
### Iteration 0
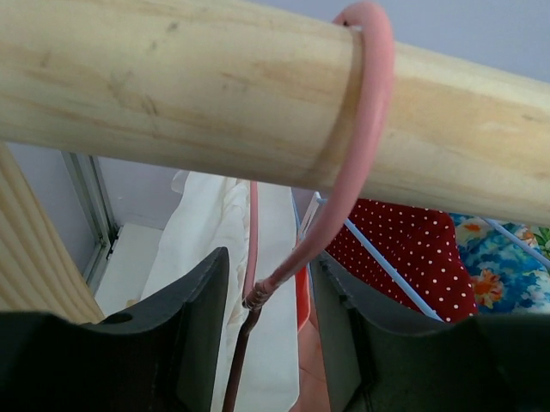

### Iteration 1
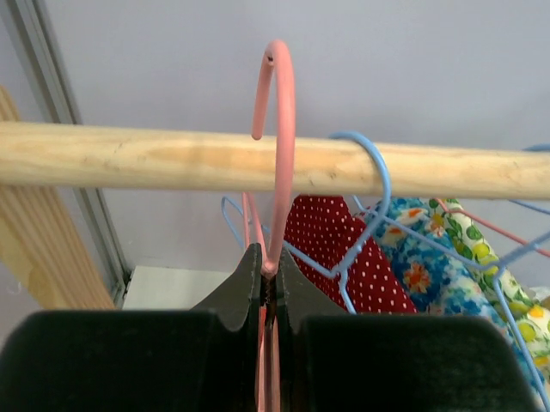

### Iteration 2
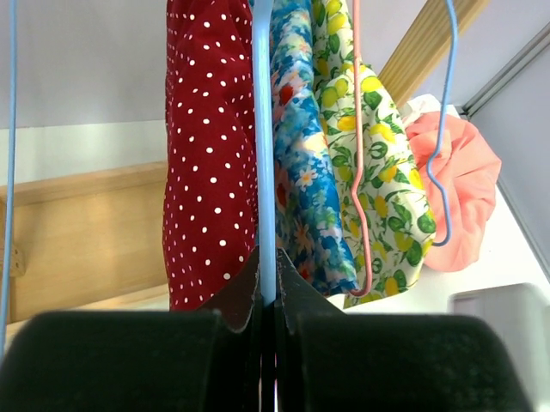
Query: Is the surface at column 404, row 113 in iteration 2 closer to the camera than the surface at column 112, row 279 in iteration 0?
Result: No
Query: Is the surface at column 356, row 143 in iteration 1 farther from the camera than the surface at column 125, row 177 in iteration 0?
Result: No
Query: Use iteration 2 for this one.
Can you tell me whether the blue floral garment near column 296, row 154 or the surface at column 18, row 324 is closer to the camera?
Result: The blue floral garment near column 296, row 154
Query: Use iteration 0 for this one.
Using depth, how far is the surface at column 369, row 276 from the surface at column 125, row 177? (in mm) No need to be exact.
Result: 385 mm
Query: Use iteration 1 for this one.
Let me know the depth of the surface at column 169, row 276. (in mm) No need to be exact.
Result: 732 mm
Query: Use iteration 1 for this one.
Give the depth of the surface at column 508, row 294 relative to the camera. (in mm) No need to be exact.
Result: 390 mm
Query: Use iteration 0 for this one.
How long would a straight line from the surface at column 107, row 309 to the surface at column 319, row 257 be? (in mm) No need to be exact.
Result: 528 mm
